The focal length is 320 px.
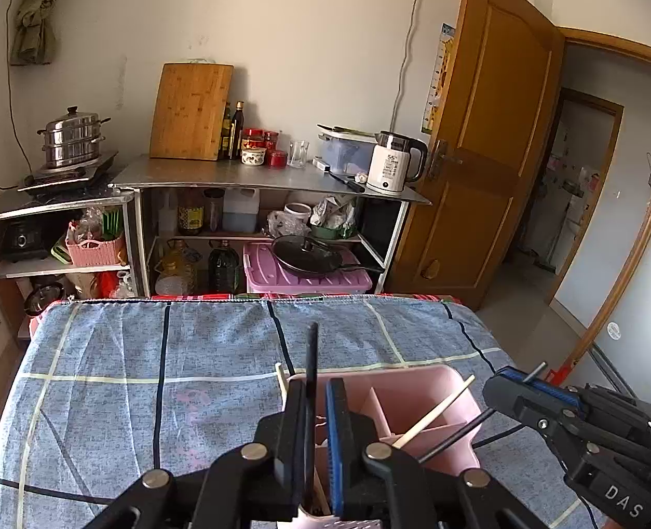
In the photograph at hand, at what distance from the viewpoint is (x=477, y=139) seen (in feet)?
4.248

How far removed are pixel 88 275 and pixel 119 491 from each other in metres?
1.281

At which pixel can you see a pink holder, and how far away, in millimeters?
(415, 395), 244 millimeters

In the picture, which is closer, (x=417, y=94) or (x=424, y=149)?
(x=424, y=149)

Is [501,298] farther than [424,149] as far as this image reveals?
Yes

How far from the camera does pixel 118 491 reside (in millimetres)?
193

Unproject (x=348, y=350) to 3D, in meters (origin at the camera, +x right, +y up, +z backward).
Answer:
(0.032, -0.121, -0.438)

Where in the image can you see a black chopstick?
(311,358)

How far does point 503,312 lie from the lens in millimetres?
2093

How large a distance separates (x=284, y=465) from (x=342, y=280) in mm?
1285

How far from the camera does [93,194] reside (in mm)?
827

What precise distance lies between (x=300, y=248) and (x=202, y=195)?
0.487 meters

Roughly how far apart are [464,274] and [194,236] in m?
1.450

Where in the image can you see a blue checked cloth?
(121, 406)

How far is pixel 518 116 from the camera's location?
127.8 cm

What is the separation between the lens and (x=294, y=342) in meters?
0.426

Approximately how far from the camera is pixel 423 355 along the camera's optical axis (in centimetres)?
46.2

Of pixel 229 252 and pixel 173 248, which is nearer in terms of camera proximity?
pixel 173 248

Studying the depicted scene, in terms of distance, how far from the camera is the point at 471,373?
439 millimetres

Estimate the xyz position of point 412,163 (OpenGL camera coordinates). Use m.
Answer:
(0.344, 0.406, -1.191)
